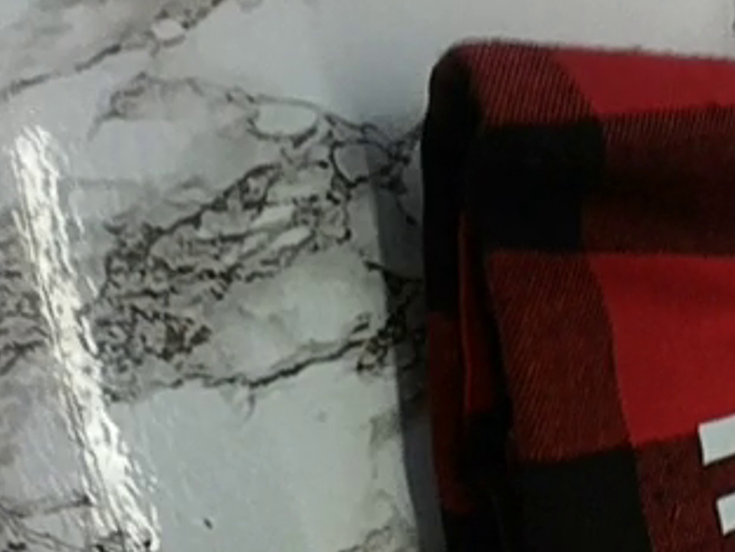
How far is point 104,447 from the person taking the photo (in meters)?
0.134

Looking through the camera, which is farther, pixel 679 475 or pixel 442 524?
pixel 442 524

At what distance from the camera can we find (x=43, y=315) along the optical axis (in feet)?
0.435

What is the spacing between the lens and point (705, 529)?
0.136 meters

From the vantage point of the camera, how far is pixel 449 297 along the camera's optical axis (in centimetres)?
15.1

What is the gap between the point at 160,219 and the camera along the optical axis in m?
0.145

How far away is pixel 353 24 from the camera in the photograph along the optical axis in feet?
0.558

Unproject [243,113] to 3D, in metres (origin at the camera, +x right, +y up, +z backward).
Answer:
(-0.025, 0.032, -0.155)

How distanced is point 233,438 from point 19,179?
0.201 feet

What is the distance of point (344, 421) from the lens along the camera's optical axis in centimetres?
15.5

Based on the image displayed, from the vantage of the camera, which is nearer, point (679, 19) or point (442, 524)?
point (442, 524)

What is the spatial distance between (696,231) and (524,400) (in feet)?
0.155

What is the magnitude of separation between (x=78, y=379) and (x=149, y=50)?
0.207 feet

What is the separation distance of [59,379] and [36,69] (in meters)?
0.056

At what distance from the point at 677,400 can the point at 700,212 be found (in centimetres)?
3.6

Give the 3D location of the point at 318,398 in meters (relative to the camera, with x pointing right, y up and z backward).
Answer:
(-0.010, -0.024, -0.154)

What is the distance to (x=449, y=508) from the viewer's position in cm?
15.8

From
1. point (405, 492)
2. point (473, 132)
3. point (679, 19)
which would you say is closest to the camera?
point (473, 132)

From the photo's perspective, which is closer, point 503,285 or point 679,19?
point 503,285

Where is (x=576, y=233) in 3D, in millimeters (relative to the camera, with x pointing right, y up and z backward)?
(37, 8, -137)

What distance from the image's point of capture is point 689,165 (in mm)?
132

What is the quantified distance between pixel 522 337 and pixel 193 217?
6.5 centimetres

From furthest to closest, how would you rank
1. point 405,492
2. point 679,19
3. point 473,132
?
point 679,19 > point 405,492 > point 473,132
